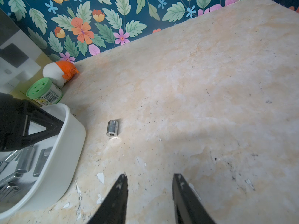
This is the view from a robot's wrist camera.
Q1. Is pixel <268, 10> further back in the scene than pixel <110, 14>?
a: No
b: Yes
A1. a

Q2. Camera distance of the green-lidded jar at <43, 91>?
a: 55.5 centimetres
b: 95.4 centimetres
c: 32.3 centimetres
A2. c

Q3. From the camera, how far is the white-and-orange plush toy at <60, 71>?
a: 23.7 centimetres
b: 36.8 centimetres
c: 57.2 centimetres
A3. b

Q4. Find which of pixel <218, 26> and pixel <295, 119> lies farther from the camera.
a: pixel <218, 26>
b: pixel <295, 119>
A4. a

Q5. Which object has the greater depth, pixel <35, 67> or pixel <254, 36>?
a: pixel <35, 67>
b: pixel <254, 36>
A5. b

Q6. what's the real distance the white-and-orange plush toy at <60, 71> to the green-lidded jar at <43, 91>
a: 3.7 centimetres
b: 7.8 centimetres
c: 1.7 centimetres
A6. b

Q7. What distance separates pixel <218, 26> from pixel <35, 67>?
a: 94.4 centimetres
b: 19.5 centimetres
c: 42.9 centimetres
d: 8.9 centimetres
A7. c

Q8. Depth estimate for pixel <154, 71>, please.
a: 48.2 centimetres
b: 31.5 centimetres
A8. b

